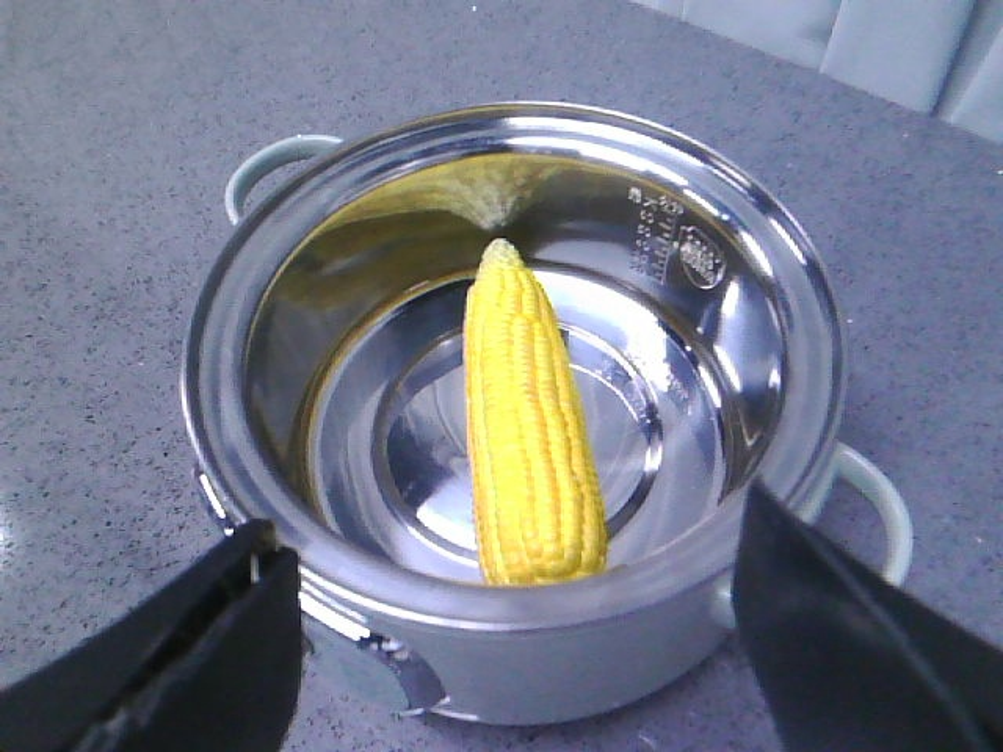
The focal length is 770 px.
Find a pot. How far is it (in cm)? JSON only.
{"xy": [784, 300], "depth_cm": 28.7}
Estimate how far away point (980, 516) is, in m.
0.375
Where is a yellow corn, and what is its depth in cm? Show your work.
Location: (525, 425)
Opposite edges: (465, 417), (582, 405)
Apparent size = sqrt((582 - 465)**2 + (417 - 405)**2) = 118 px
Real size ~ 4.8 cm
Distance = focal length * real size / apparent size = 770 * 4.8 / 118 = 31.3 cm
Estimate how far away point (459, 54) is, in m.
0.601
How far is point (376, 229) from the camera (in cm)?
34.9
